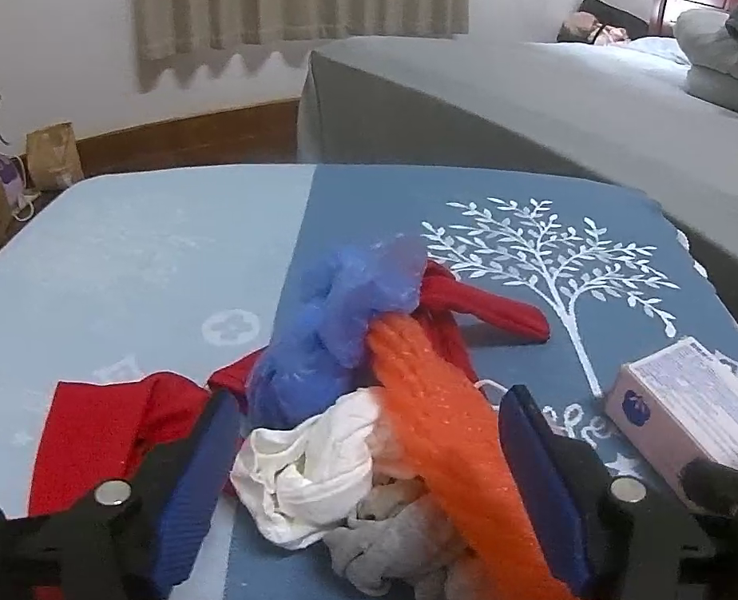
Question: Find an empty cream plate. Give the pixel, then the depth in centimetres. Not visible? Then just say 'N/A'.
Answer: N/A

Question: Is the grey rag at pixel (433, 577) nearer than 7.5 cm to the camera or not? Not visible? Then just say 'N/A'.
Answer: No

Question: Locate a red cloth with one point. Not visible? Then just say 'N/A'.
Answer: (97, 433)

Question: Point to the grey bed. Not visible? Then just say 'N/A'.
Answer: (609, 105)

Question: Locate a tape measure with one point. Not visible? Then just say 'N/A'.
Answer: N/A

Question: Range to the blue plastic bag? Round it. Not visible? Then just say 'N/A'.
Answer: 18 cm

